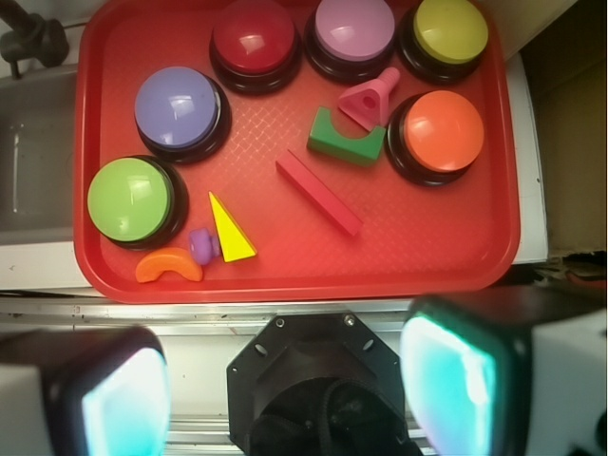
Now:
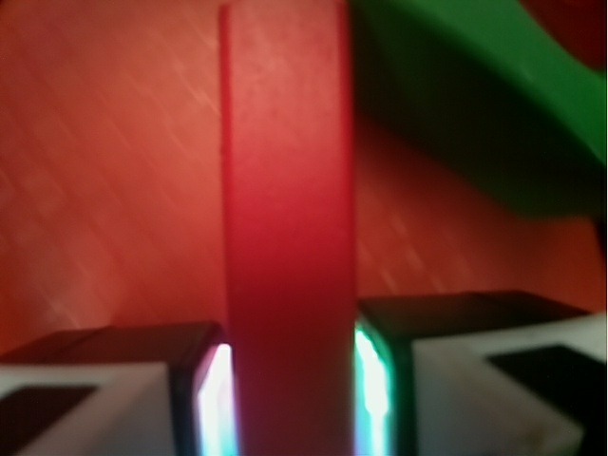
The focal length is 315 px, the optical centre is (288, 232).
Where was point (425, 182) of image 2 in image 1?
[343, 166]
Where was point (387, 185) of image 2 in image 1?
[335, 169]
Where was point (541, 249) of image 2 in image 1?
[376, 176]
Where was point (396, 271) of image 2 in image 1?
[341, 186]
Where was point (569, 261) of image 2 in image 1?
[386, 178]
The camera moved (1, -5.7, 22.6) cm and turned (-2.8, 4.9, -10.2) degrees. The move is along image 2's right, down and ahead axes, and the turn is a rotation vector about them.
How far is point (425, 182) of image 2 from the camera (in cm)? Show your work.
In image 1: (343, 166)
Lens distortion: small
Corrected for the turn = (343, 166) rotated by (2.8, -4.9, 10.2) degrees = (328, 159)
Parallax in x = 328 − 425 = -97 px
Pixels from centre = 328 − 288 = 40 px
Depth = (focal length × move right − pixels from centre × move ahead) ÷ parallax = (315 × 1 − 40 × 22.6) ÷ (-97) = (315 − 904) ÷ (-97) = -589 ÷ (-97) = 6.1 cm
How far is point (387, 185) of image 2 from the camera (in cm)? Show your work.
In image 1: (335, 169)
Lens distortion: small
Corrected for the turn = (335, 169) rotated by (2.8, -4.9, 10.2) degrees = (320, 161)
Parallax in x = 320 − 387 = -67 px
Pixels from centre = 320 − 288 = 32 px
Depth = (focal length × move right − pixels from centre × move ahead) ÷ parallax = (315 × 1 − 32 × 22.6) ÷ (-67) = (315 − 723.2) ÷ (-67) = -408.2 ÷ (-67) = 6.1 cm
